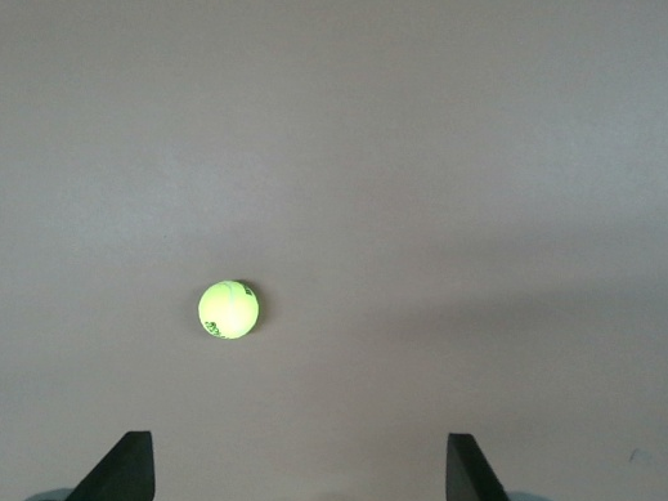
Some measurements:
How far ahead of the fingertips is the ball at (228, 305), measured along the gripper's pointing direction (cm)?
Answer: Close to 41.1 cm.
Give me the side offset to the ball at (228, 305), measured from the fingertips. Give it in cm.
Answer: 10.8 cm to the left, approximately.
